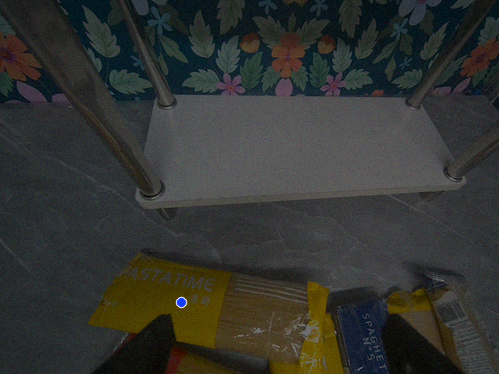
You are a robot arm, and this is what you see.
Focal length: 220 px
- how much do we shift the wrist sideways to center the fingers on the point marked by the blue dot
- 11.2 centimetres left, more or less.
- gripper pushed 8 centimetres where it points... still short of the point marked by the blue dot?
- yes
